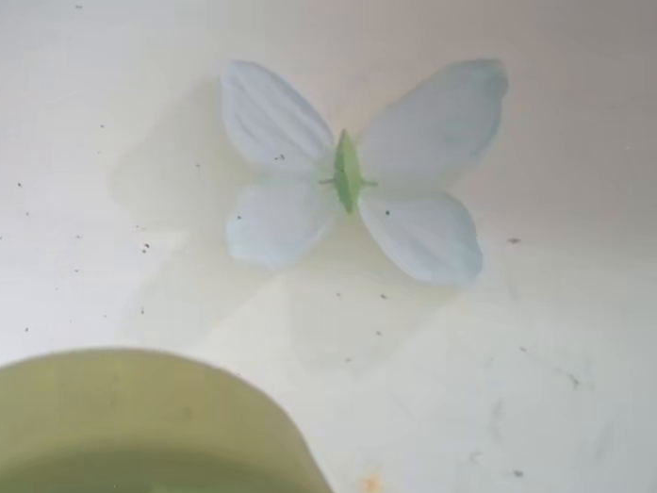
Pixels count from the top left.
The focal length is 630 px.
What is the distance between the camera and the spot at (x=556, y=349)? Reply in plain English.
From the lens, the spot at (x=556, y=349) is about 24.5 cm away.
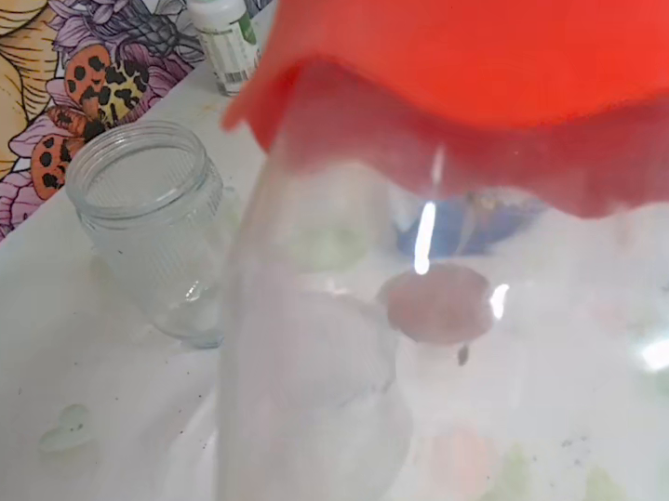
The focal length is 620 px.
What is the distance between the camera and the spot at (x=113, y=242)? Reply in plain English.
From the lens, the spot at (x=113, y=242) is about 41.5 cm away.
